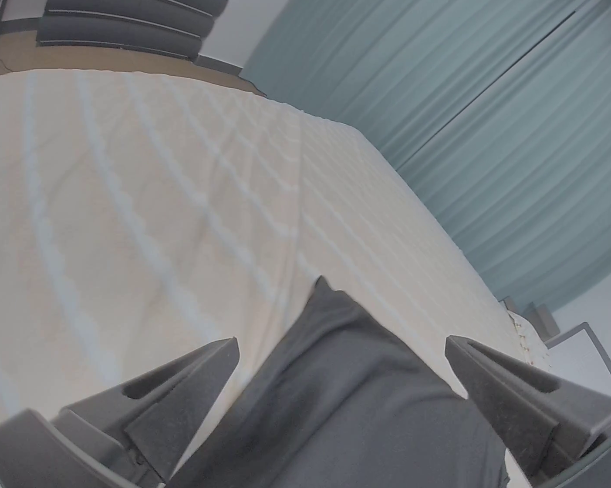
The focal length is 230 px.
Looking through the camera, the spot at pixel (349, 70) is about 1.3 meters away.
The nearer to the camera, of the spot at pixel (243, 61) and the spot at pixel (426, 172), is the spot at pixel (426, 172).
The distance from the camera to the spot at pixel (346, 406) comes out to 0.2 meters.
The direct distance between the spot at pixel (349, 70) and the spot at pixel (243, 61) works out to 1.1 meters.
